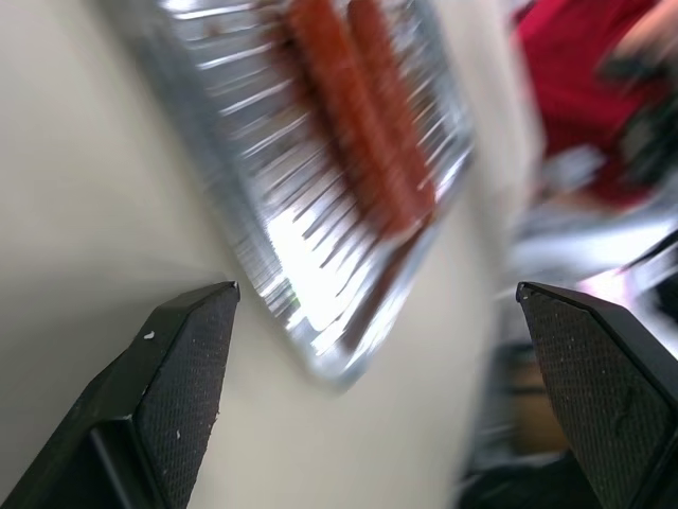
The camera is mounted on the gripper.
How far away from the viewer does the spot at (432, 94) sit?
Roughly 22.7 cm from the viewpoint.

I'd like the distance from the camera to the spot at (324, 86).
About 14.2 cm from the camera.

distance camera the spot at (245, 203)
Maybe 11.0 cm.

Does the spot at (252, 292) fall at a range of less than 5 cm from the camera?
no

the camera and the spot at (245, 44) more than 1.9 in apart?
yes

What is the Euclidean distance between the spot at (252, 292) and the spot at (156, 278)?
It's about 2.6 cm.

